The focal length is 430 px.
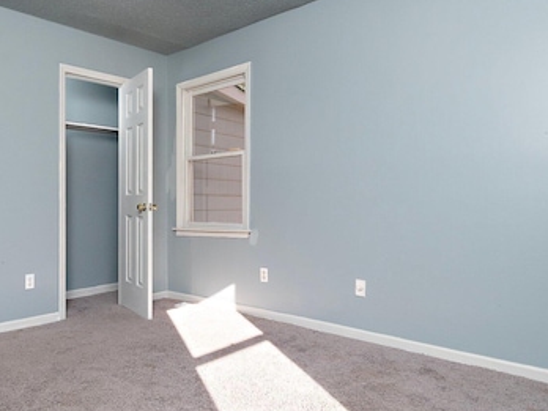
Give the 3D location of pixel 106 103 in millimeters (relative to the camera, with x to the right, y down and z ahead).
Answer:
(-1838, -1116, 4471)

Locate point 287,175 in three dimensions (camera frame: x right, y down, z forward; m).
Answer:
(0.08, -0.24, 3.50)

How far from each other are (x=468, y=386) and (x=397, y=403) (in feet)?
1.60

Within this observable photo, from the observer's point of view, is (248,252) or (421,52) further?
(248,252)

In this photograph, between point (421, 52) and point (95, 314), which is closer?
point (421, 52)

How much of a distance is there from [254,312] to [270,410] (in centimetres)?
166

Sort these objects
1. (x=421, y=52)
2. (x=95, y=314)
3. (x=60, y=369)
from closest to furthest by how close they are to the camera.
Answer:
(x=60, y=369) < (x=421, y=52) < (x=95, y=314)

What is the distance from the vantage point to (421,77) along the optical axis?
116 inches

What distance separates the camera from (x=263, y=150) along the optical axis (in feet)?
11.9

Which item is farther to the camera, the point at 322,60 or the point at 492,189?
the point at 322,60

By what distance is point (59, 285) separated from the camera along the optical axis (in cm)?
333

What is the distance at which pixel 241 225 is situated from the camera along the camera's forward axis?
12.6 ft

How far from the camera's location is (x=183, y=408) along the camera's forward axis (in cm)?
198

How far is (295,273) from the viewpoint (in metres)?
3.45

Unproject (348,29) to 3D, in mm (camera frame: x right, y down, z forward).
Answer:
(498, -1253, 3212)

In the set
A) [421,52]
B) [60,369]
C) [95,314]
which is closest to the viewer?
[60,369]

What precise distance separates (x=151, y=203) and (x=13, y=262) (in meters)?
1.16

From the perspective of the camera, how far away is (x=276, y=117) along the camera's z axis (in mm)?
3559

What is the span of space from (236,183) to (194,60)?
4.15ft

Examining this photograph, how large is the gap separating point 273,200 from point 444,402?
1.85 m

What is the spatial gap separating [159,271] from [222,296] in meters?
0.81

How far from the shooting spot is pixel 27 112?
10.2ft

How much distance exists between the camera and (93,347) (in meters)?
2.73
